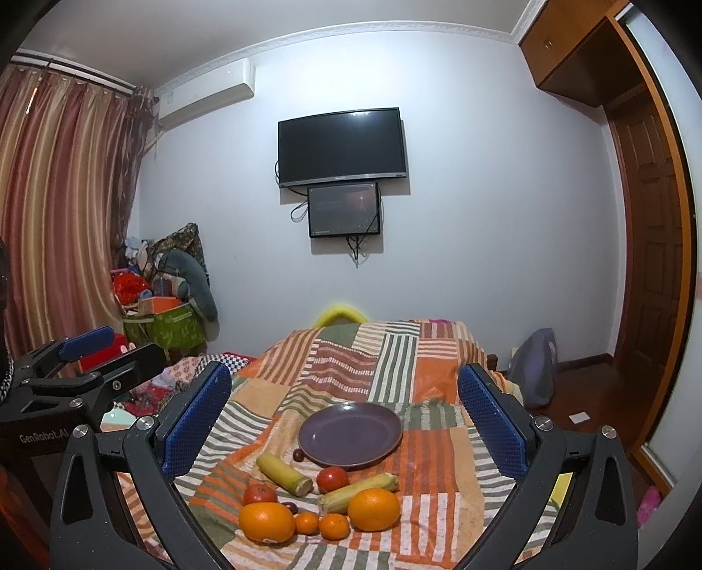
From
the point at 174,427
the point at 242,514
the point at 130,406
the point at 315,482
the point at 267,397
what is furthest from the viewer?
the point at 130,406

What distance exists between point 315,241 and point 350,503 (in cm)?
142.5

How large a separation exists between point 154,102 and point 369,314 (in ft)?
8.387

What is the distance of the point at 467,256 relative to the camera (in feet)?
4.714

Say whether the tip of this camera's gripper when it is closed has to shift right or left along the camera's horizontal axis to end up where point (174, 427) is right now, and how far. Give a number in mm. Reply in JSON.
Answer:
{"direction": "left", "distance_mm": 57}

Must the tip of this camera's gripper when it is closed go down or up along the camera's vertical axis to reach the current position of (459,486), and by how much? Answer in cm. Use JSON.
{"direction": "down", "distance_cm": 24.7}

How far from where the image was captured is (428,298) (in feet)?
4.970

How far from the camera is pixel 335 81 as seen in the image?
1.358m

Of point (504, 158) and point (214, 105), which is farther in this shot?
point (214, 105)

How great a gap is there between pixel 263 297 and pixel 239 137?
1103 mm

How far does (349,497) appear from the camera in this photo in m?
0.278

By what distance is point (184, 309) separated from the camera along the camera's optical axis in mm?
1540

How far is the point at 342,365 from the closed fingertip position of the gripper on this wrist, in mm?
600

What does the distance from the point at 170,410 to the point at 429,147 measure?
65.13 inches

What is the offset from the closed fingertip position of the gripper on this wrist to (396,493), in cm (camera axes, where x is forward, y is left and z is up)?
(16.8, -7.4, -24.7)

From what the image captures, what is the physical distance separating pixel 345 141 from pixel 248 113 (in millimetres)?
766

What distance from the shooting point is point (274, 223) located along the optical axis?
1581 mm

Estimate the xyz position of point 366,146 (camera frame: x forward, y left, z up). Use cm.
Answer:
(135.3, -13.0, 80.1)

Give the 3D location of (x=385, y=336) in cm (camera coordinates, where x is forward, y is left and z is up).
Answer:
(83.7, -13.1, -14.1)

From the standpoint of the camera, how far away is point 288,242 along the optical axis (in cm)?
158.6

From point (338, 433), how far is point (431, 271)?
120.1 cm

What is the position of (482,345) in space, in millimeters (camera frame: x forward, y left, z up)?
(1507, -868, -340)

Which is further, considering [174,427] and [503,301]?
[503,301]

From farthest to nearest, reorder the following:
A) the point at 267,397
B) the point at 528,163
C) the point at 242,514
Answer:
the point at 528,163
the point at 267,397
the point at 242,514

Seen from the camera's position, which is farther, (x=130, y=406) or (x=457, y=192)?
(x=457, y=192)

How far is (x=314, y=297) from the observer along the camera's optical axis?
161.8 centimetres

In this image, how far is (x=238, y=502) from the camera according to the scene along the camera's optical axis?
27.6 cm
